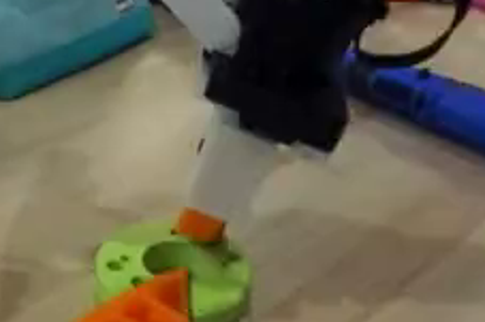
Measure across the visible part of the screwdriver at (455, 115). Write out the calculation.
Physical size ≈ 4.1 cm
Opposite edges: (448, 136), (467, 87)
Apparent size = √((467 − 448)² + (136 − 87)²) = 53 px
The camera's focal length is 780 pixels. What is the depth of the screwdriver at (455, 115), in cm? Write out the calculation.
Distance from the camera = focal length × physical size ÷ apparent size = 780 × 4.1 ÷ 53 = 60.3 cm
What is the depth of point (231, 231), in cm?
50.3
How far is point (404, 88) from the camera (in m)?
0.64
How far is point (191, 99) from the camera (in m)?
0.65
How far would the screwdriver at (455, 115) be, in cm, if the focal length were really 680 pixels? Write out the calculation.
Distance from the camera = focal length × physical size ÷ apparent size = 680 × 4.1 ÷ 53 = 52.6 cm
